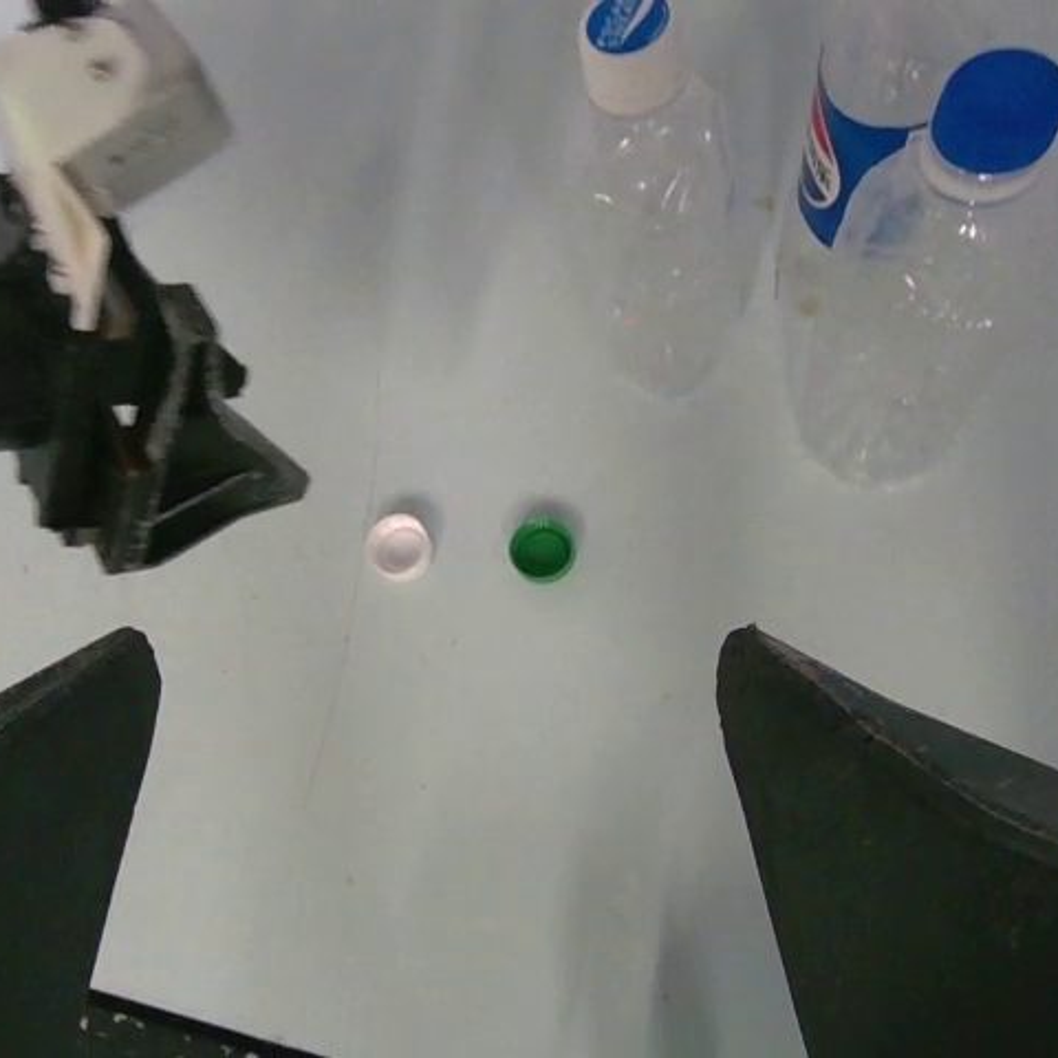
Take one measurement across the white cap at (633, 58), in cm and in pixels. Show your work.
Actual span ≈ 3.1 cm
Opposite edges: (583, 58), (686, 58)
Apparent span = 686 − 583 = 103 px
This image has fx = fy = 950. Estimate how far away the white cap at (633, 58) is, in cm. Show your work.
Depth = focal length × actual span ÷ apparent span = 950 × 3.1 ÷ 103 = 28.6 cm
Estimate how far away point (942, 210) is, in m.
0.259
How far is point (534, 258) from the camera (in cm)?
50.5
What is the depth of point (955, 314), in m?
0.284
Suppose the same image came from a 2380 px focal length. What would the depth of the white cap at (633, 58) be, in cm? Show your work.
Depth = focal length × actual span ÷ apparent span = 2380 × 3.1 ÷ 103 = 71.6 cm
